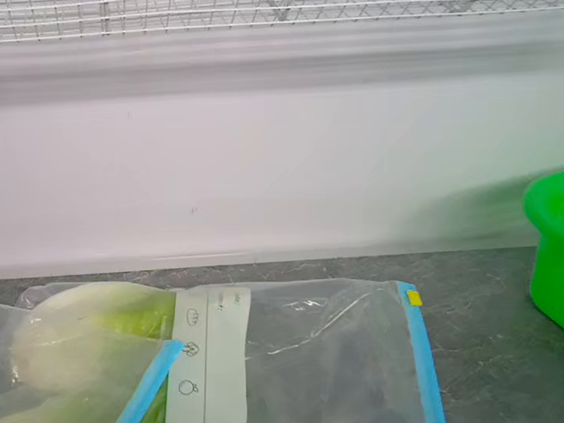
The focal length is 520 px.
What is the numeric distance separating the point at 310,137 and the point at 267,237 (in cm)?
11.7

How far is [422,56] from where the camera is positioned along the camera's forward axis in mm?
559

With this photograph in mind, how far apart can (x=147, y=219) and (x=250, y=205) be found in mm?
115

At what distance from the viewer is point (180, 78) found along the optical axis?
49.8cm

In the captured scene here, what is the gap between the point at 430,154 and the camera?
0.62 meters

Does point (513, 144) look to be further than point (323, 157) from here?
Yes

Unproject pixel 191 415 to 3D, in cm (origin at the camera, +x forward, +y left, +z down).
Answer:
(29.8, 5.2, 11.1)

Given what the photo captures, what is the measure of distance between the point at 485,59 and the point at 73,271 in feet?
1.49

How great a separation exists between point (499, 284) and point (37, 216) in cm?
47.0

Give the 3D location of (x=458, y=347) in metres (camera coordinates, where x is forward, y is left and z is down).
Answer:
(0.519, -0.143, 0.112)

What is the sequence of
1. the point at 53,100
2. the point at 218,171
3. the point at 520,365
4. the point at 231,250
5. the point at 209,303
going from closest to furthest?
the point at 209,303, the point at 53,100, the point at 520,365, the point at 218,171, the point at 231,250

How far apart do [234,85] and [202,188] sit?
0.354 feet

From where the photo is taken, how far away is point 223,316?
0.36 metres

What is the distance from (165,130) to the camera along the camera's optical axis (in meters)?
0.52

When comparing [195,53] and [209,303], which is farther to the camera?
[195,53]

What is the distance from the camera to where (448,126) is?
607mm

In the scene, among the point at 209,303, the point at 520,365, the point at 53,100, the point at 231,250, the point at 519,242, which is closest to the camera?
the point at 209,303

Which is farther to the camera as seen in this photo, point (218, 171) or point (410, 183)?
point (410, 183)

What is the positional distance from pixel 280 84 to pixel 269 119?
0.111 feet

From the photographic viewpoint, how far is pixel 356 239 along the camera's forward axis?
64.0 cm

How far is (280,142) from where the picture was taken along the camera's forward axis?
22.11 inches

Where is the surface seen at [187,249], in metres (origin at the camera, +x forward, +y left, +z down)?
(0.588, 0.107, 0.040)

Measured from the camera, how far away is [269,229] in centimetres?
61.3
